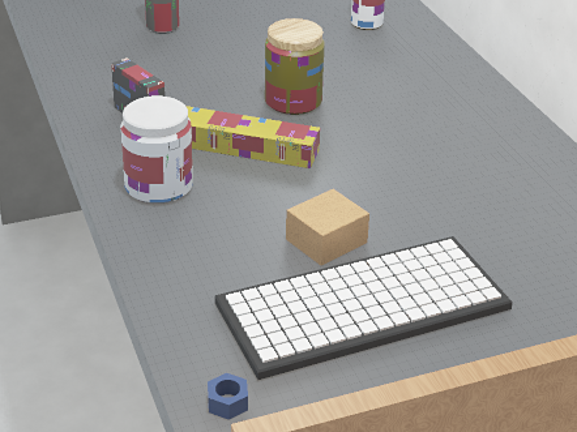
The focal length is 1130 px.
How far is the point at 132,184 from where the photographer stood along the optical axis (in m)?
1.390

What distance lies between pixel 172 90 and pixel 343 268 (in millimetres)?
489

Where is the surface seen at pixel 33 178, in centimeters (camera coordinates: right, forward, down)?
(-64.8, 286.8, -9.6)

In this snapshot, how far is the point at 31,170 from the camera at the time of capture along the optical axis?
285.4 centimetres

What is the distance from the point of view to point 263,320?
3.942 feet

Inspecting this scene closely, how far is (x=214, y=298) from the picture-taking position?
1.242 metres

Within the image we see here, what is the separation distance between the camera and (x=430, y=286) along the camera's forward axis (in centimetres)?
125.4

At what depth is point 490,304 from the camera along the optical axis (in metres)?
1.235

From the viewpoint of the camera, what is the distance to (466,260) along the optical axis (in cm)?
129.4

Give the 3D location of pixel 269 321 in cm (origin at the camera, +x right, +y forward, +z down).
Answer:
(-2.0, 120.0, 11.2)

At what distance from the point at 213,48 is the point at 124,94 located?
0.791 feet

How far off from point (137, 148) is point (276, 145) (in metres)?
0.201

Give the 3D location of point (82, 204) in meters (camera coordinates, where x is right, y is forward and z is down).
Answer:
(-0.258, 1.417, -0.015)

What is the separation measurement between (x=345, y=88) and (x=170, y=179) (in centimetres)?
38.5

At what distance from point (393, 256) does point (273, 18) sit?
67.1cm

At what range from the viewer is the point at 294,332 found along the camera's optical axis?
1188mm

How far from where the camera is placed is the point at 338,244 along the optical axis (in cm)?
130.8
